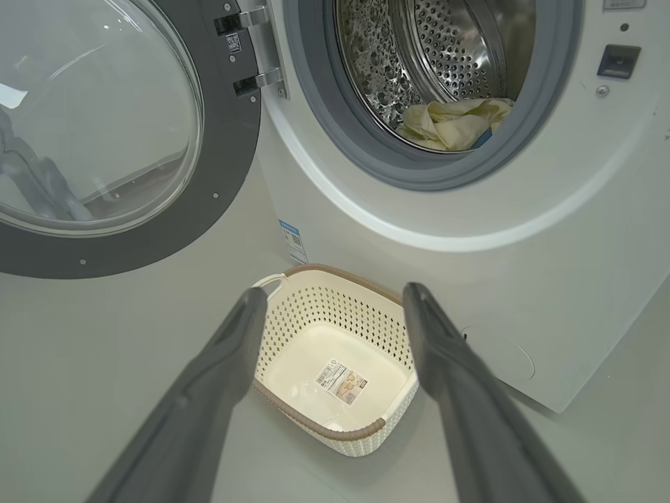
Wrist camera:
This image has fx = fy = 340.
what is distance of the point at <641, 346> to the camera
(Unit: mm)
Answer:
It's about 539 mm away.
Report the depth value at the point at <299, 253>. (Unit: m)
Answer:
Roughly 0.731 m from the viewpoint.
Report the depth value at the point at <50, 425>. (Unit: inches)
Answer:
22.8 in, roughly.
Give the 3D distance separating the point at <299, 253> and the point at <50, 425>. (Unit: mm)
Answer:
535 mm or so.
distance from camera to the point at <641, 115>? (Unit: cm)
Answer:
I'd say 22.7 cm.
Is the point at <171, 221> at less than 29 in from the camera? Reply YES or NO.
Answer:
YES
